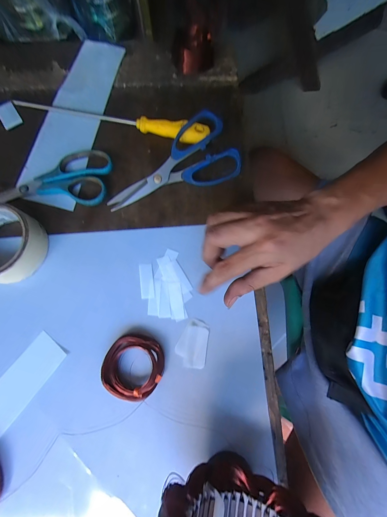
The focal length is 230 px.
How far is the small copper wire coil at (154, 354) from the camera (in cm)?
25.0
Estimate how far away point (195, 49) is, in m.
0.347
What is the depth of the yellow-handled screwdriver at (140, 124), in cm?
32.8
